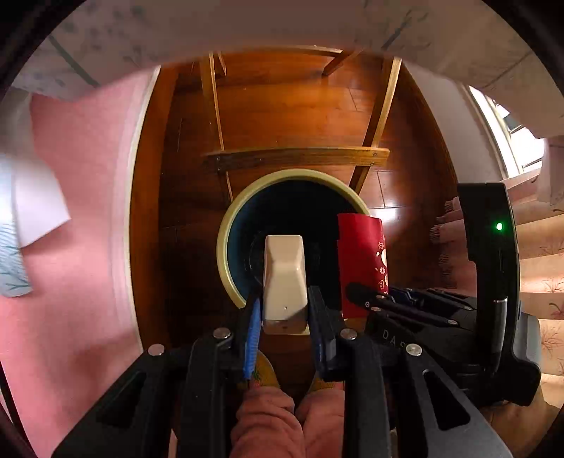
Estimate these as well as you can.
What does the cream plastic block measure across?
Answer:
2.3 cm
From the image, estimate how long the cream plastic block really is.
A) 5.5 cm
B) 11.8 cm
Answer:
A)
